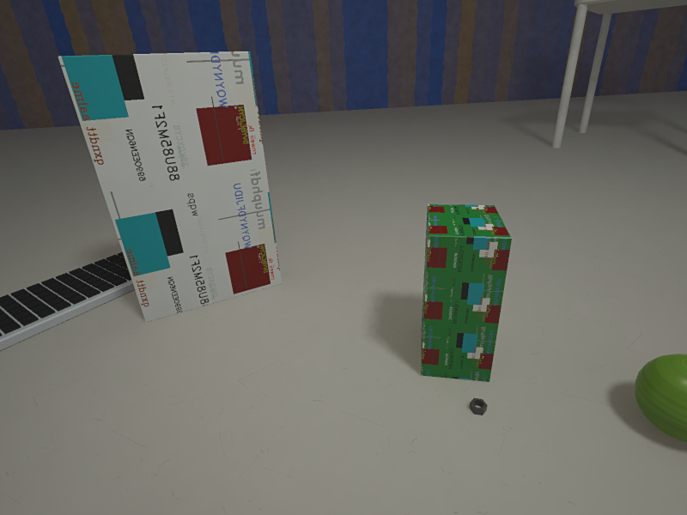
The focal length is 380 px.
| point-to-point distance the keyboard located at (62, 299)–the nut located at (477, 409) | 543 millimetres |
| the box located at (462, 290) depth from viewpoint | 333 millimetres |
| camera distance the keyboard located at (62, 299) minus the nut located at (477, 409) | 189 millimetres |
| measured depth of the spot at (177, 213) | 462 millimetres |
| the spot at (669, 145) camera depth | 1308 millimetres |
| camera depth of the spot at (416, 282) | 551 millimetres |
